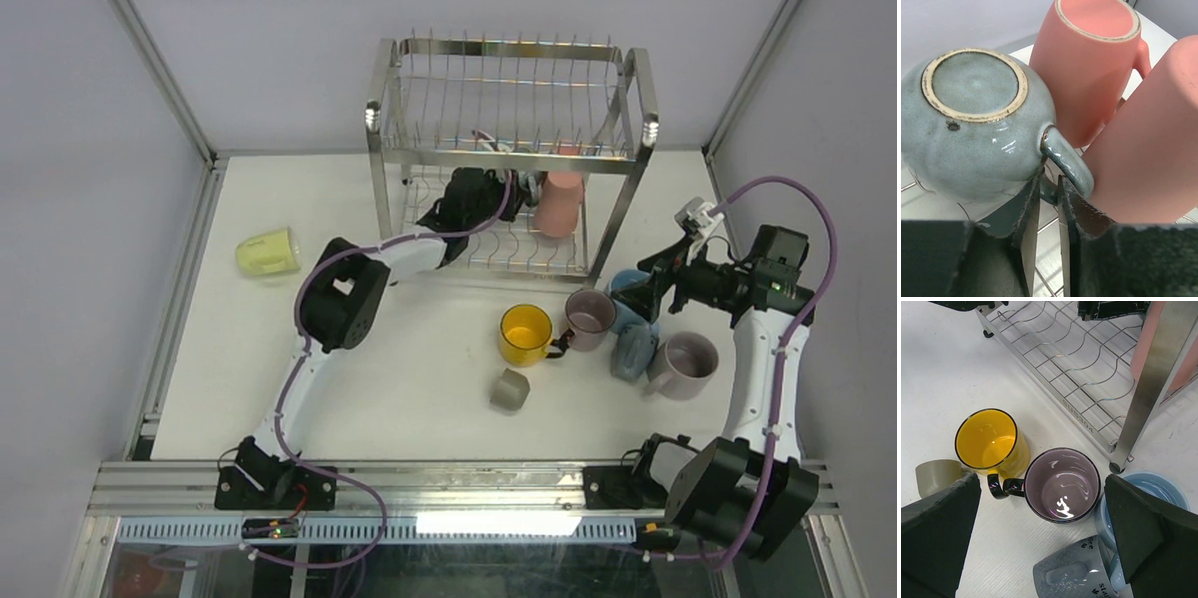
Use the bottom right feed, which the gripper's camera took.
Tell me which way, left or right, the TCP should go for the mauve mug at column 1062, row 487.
Right.
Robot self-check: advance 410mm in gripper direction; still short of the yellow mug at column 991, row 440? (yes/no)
No.
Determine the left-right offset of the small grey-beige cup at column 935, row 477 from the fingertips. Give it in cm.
Left by 15.5cm.
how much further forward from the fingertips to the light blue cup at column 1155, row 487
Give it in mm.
Roughly 58mm.
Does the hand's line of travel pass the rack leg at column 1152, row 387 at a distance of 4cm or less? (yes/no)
No.
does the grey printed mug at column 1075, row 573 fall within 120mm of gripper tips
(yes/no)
No.
